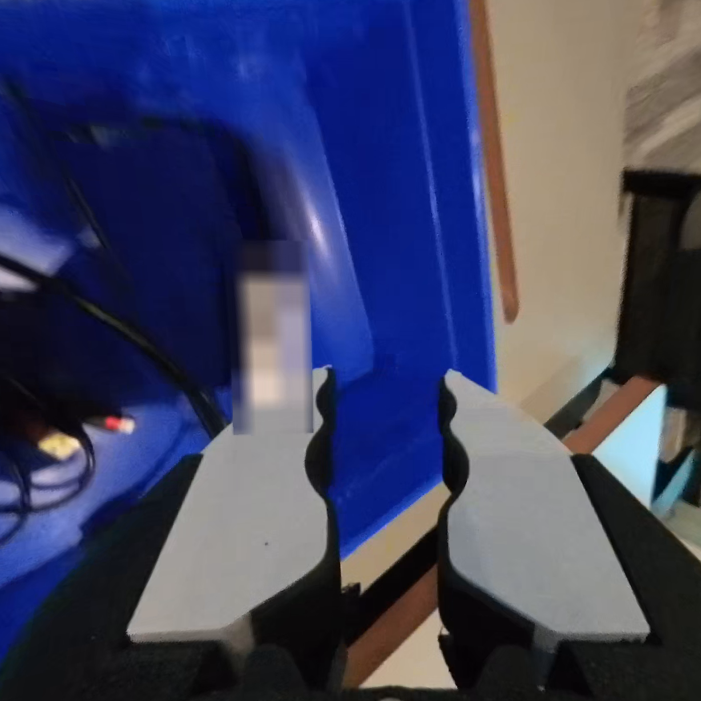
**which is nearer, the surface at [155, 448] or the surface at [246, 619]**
surface at [246, 619]

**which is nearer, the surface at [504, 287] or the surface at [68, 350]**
surface at [68, 350]

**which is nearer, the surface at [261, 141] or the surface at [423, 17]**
surface at [423, 17]

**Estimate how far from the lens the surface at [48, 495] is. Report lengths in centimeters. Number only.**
23.4

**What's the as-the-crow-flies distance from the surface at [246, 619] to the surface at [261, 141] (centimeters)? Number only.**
23.9

